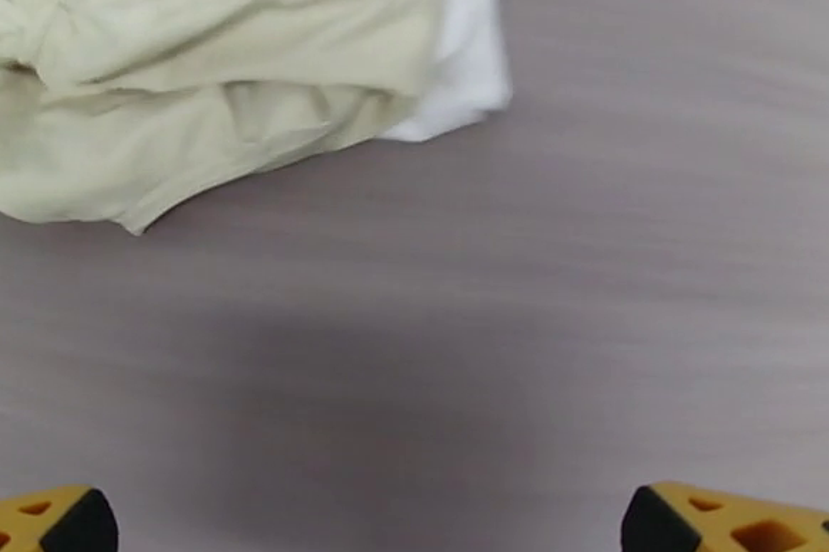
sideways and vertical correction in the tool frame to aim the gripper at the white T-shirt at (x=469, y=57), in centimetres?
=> 5.4 cm right and 4.4 cm up
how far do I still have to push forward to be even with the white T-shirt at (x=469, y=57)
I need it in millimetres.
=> 211 mm
